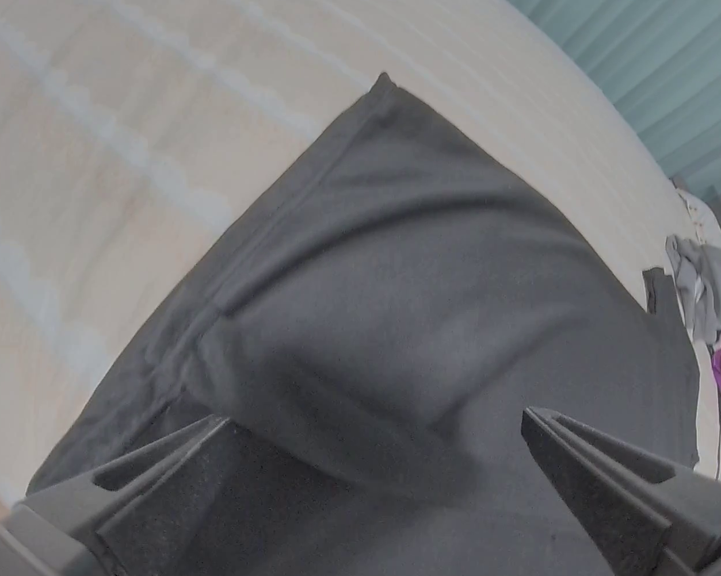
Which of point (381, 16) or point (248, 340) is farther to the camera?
point (381, 16)

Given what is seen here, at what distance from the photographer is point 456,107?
23.2 cm

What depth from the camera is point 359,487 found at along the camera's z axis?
0.352 feet

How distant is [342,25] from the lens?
0.705 feet

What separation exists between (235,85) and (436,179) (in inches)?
5.43

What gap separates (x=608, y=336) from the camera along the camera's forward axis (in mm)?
206

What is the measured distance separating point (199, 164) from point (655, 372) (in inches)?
17.28

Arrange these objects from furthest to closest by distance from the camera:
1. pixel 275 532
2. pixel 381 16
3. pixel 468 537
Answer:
pixel 381 16 → pixel 468 537 → pixel 275 532

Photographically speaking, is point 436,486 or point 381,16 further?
point 381,16

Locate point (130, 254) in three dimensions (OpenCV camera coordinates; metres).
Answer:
(-0.096, -0.013, 0.108)

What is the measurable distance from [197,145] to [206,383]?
11.4 centimetres

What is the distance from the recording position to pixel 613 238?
28.6 cm

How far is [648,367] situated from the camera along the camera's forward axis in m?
0.225

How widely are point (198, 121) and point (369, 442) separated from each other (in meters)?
0.178

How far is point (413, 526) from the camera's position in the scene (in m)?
0.109

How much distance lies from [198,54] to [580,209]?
14.61 inches

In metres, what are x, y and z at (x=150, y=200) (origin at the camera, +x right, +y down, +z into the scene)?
(-0.095, -0.038, 0.117)

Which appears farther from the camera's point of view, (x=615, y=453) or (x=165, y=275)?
(x=165, y=275)

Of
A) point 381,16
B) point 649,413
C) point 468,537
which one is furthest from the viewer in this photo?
point 381,16

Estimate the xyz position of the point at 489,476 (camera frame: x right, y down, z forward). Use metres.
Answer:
(0.063, 0.096, 0.129)

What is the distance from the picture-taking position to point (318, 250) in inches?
5.22

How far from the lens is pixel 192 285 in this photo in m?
0.111

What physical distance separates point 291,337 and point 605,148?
0.646 meters
